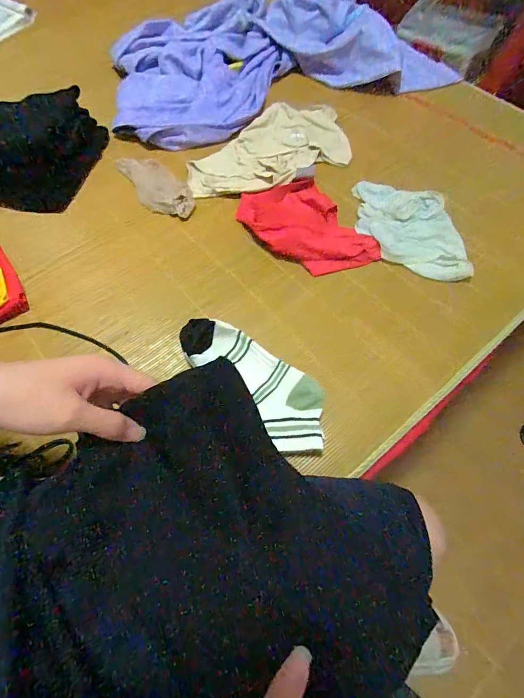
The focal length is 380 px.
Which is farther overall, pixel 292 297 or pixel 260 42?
pixel 260 42

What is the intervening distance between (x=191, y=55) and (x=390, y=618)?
0.979 metres

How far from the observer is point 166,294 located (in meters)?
0.544

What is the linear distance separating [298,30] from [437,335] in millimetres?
735

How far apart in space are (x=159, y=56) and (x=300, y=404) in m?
0.777

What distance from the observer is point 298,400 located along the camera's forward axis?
0.457m

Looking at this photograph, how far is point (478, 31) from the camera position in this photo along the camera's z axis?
1226mm

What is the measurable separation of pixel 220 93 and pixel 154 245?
0.369 meters

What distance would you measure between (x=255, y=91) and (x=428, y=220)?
1.492ft

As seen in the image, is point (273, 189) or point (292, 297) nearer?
point (292, 297)

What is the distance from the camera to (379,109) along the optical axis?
2.626 feet

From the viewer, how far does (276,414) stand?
454 mm

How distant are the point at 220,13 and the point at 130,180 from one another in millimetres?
488

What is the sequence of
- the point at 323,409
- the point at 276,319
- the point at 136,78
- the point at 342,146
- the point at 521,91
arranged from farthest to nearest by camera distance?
the point at 521,91 > the point at 136,78 > the point at 342,146 > the point at 276,319 > the point at 323,409

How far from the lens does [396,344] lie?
1.678 ft

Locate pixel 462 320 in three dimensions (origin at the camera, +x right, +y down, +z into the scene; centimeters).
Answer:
(27.2, -3.9, 51.7)

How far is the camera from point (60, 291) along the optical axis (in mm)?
542

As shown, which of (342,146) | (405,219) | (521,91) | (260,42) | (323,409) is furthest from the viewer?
(521,91)

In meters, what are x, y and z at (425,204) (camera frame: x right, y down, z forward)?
(0.264, -0.233, 0.613)

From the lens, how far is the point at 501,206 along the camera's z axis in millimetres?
626

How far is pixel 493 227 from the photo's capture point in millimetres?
614

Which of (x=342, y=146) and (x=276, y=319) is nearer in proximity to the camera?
(x=276, y=319)

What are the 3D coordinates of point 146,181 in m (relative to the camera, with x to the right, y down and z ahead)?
(-0.196, -0.284, 0.647)
